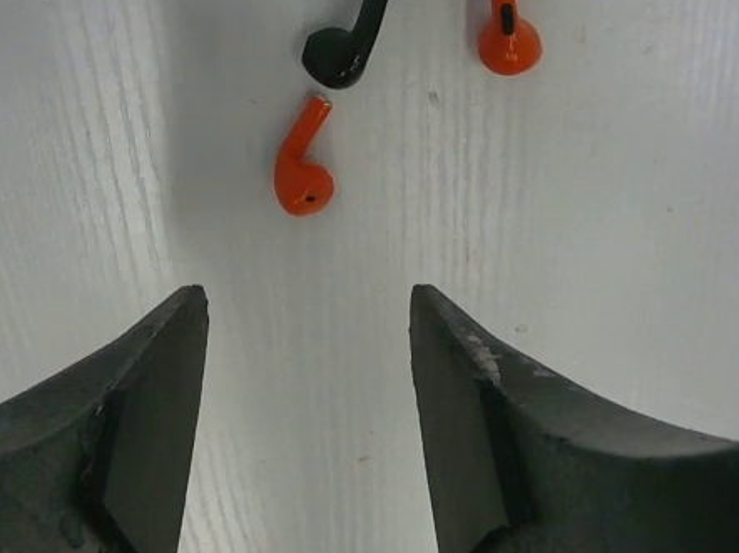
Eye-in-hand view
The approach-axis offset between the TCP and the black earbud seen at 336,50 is 5 centimeters.
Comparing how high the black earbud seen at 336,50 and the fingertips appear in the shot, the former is higher.
